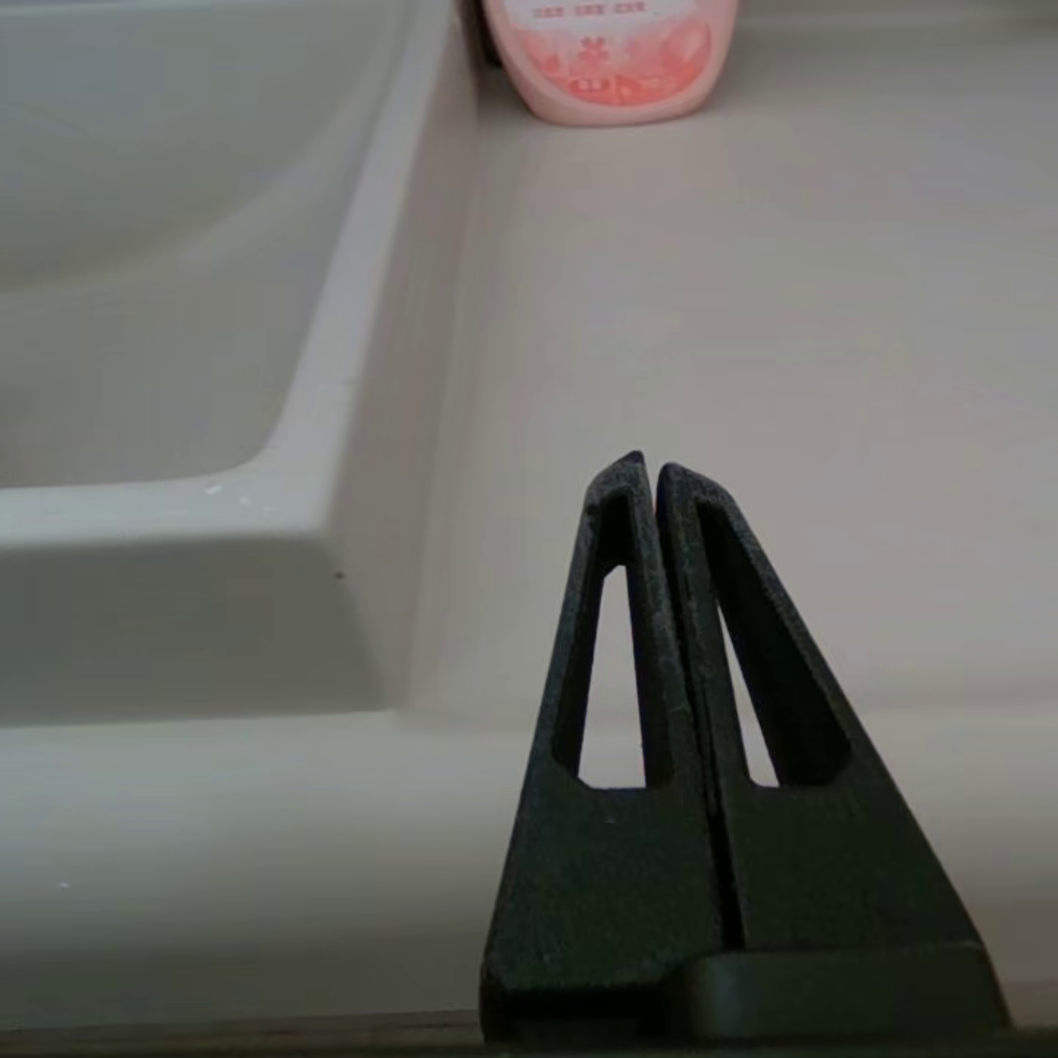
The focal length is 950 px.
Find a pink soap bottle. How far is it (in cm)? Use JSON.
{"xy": [610, 60], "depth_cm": 39.0}
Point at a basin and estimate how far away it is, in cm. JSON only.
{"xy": [121, 196], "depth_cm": 42.1}
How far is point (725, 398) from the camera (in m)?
0.281
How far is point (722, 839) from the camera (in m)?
0.075
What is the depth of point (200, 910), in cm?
18.7
